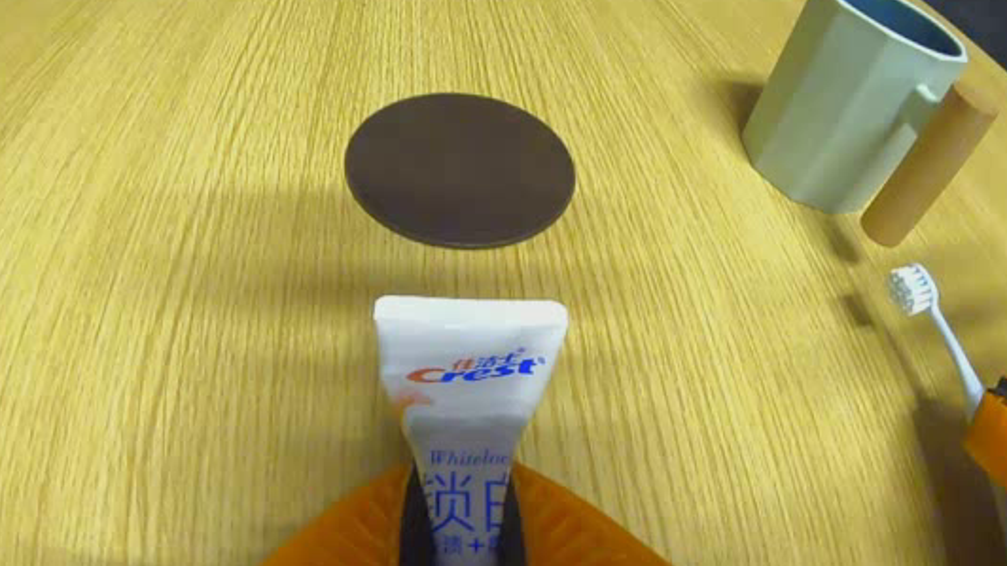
**Say the depth of the cup. (in centimeters) Number only.**
21.9

**Tell me how wide the dark round coaster is. (in centimeters) Number only.**
9.7

**Please compute the straight-line distance between the cup located at (867, 125) and the white toothbrush located at (909, 281). (in centimeters) Number only.**
8.0

**What's the distance to the white toothbrush from the camera position? (in centimeters) Number only.**
18.7

